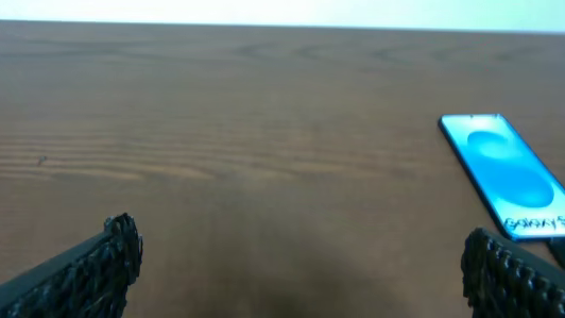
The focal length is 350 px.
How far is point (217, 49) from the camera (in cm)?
50.4
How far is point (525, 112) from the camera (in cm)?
41.1
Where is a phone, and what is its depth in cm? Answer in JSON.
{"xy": [536, 213], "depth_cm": 27.9}
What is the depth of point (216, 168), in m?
0.314
